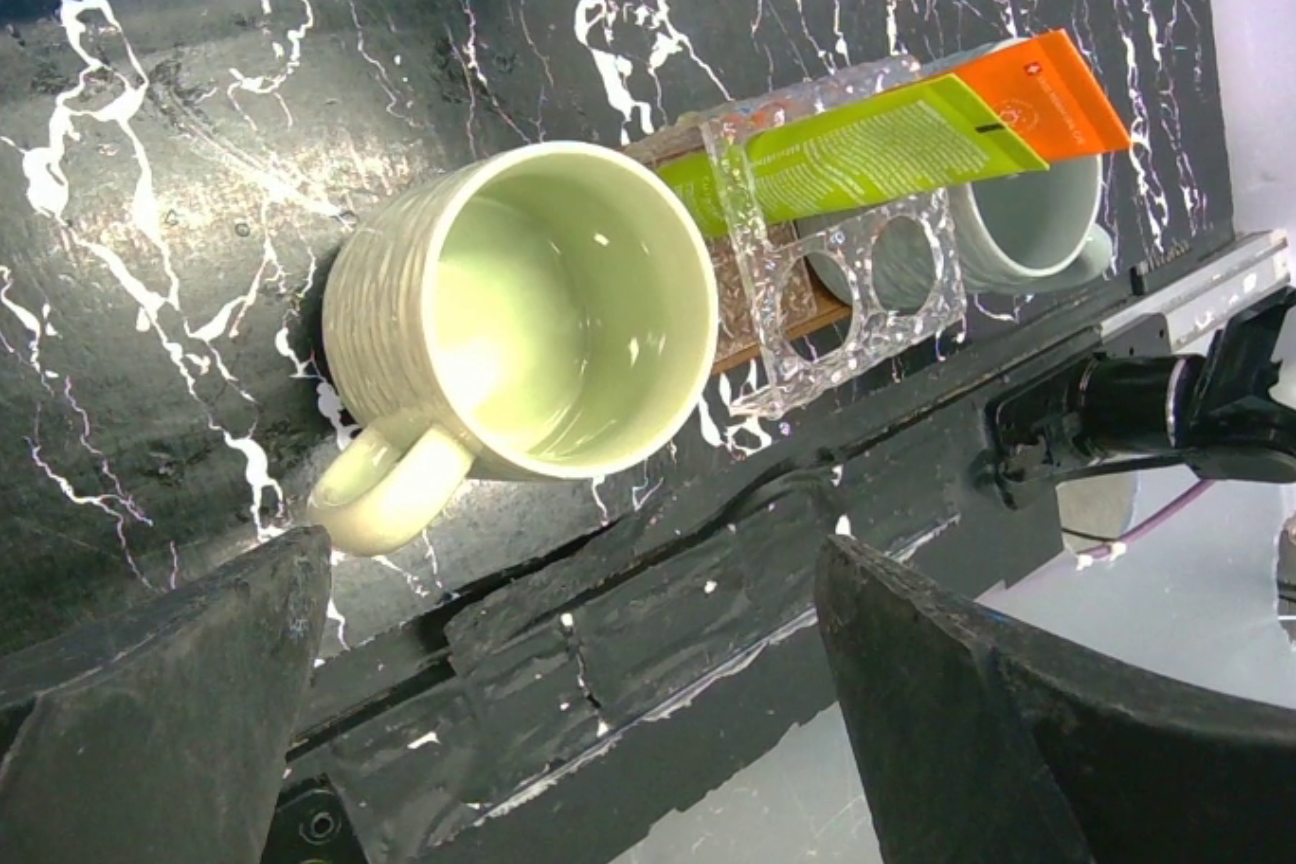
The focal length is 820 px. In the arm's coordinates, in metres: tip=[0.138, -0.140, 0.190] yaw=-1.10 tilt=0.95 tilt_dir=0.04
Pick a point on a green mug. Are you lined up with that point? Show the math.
Green mug: at (522, 298)
Where the gripper would land if lowered vertically: (431, 506)
Gap right in the image: about 0.059 m
Gap up in the image: about 0.064 m
Image right, in the arm's axes = (cos(yaw), sin(yaw)) = (cos(-1.10), sin(-1.10)) = (0.454, -0.891)
Image up, in the arm's axes = (-sin(yaw), cos(yaw)) = (0.891, 0.454)
Move = gap right * image right + gap up * image up = 0.059 * (0.454, -0.891) + 0.064 * (0.891, 0.454) = (0.084, -0.024) m
Target = tip + move = (0.138, -0.140) + (0.084, -0.024) = (0.222, -0.164) m
Distance to move = sqrt(0.084^2 + (-0.024)^2) = 0.087 m
Lined up (within 0.02 m)? 0.087 >= 0.02, so no
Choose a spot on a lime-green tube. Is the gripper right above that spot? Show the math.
Lime-green tube: at (918, 139)
Where the gripper would land if lowered vertically: (431, 506)
Gap right in the image: about 0.112 m
Gap up in the image: about 0.095 m
Image right, in the arm's axes = (cos(yaw), sin(yaw)) = (cos(-1.10), sin(-1.10)) = (0.454, -0.891)
Image up, in the arm's axes = (-sin(yaw), cos(yaw)) = (0.891, 0.454)
Move = gap right * image right + gap up * image up = 0.112 * (0.454, -0.891) + 0.095 * (0.891, 0.454) = (0.135, -0.057) m
Target = tip + move = (0.138, -0.140) + (0.135, -0.057) = (0.273, -0.197) m
Distance to move = sqrt(0.135^2 + (-0.057)^2) = 0.147 m
Lined up (within 0.02 m)? 0.147 >= 0.02, so no
